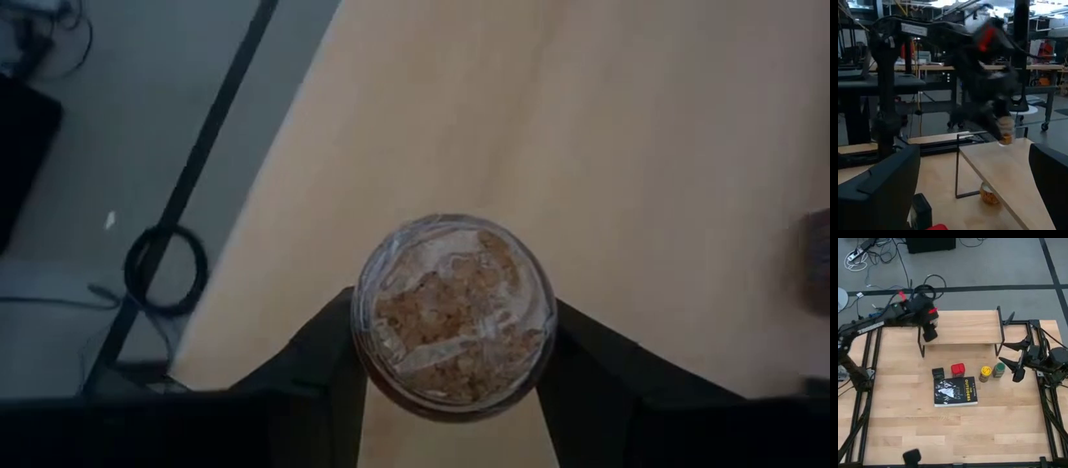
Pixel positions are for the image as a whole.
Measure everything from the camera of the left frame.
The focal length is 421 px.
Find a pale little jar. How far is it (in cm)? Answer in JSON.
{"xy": [452, 316], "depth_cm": 7.1}
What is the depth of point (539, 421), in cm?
14.0
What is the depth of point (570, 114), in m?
0.158
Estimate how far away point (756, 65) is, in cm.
14.6
